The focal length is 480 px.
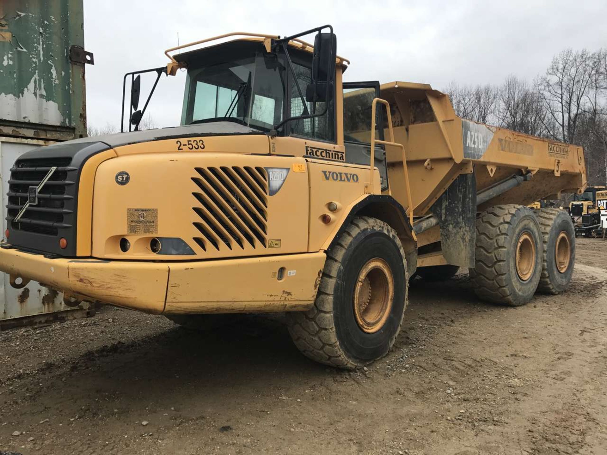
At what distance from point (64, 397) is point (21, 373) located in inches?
33.0

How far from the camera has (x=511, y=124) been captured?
40.4 meters

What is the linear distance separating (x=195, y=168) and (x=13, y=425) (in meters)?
2.10

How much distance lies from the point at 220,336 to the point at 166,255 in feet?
7.62

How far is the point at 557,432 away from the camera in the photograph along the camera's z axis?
3168 mm

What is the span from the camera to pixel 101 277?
2.83m

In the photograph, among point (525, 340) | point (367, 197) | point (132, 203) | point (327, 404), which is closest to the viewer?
point (132, 203)

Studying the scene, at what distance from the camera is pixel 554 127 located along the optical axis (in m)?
41.6

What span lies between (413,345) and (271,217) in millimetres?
2381

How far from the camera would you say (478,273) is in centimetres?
645

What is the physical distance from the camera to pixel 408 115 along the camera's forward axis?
611 centimetres

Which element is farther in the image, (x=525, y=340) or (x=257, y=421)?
(x=525, y=340)

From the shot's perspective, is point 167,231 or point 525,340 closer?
point 167,231

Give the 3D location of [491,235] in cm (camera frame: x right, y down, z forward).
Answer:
(250, 11, 635)

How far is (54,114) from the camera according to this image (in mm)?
5879

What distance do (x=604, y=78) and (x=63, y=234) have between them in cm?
4441

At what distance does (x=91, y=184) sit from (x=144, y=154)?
1.24 ft

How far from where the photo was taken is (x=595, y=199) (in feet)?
78.2

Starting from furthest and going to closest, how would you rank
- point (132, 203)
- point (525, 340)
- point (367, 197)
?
point (525, 340) > point (367, 197) > point (132, 203)

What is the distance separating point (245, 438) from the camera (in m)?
3.00

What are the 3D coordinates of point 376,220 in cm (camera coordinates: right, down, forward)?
(66, -6, 434)

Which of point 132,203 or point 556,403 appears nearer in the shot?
point 132,203

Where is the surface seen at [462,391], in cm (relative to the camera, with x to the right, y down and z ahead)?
(126, 130, 378)
